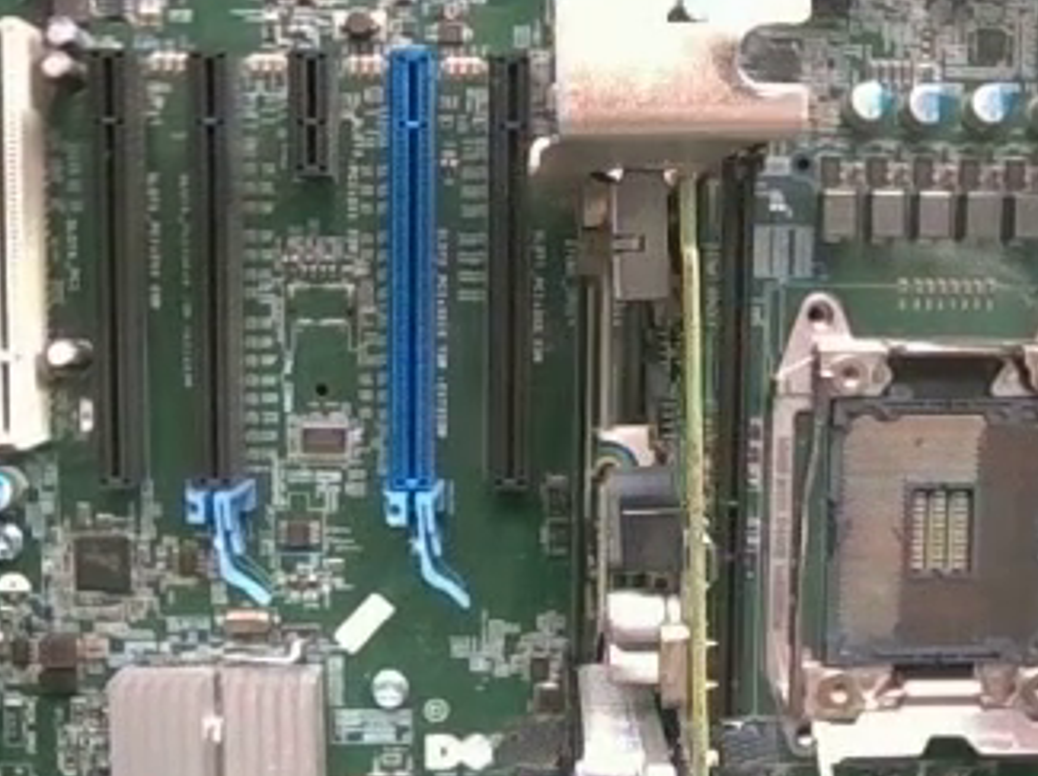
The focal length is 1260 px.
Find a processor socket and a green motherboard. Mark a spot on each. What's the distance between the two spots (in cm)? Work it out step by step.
Processor socket: at (940, 525), depth ≈ 27.8 cm
Green motherboard: at (311, 397), depth ≈ 26.9 cm
Offset across the image ≈ 14.0 cm
Depth offset = 27.8 - 26.9 = 0.9 cm
Total distance = sqrt(offset across the image^2 + depth offset^2) = sqrt(14.0^2 + 0.9^2) = 14.0 cm
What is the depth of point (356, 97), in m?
0.264
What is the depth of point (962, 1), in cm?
26.9
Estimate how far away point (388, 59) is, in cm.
25.6
